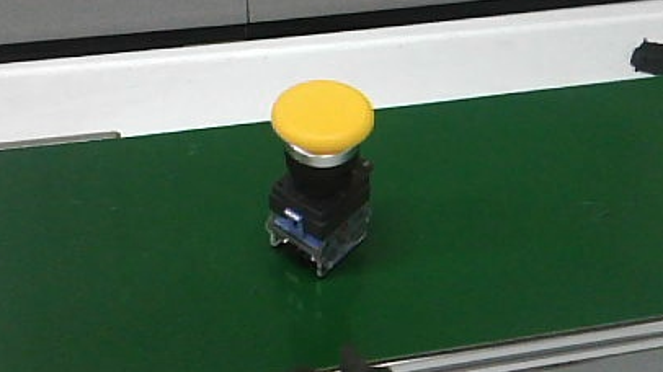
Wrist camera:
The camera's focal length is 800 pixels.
The green conveyor belt seen at column 111, row 273 and the yellow button seen at column 322, row 116: distance?
[1] 4.6 inches
[2] 8.3 inches
Answer: 1
I need the width of the yellow button seen at column 322, row 116.
[1] 0.8 inches
[2] 2.6 inches
[3] 1.4 inches
Answer: 3
Which of the green conveyor belt seen at column 111, row 273 and the yellow button seen at column 322, row 116 is the camera farther from?
[1] the green conveyor belt
[2] the yellow button
Answer: 1
